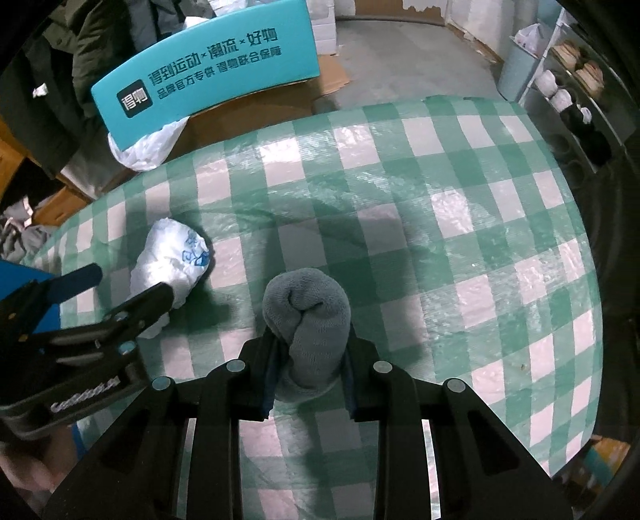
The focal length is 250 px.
- more remote of the surface at (133, 168) and the green-and-white checked tablecloth at (460, 224): The surface at (133, 168).
- depth to the surface at (180, 362): 0.166 meters.
- distance from camera to the surface at (417, 145): 0.172 meters.
- the surface at (149, 241) range from camera: 0.149 meters.
- deeper object, the surface at (354, 359) vs the surface at (281, 202): The surface at (281, 202).
- the surface at (119, 166) distance to camera: 0.543 meters.
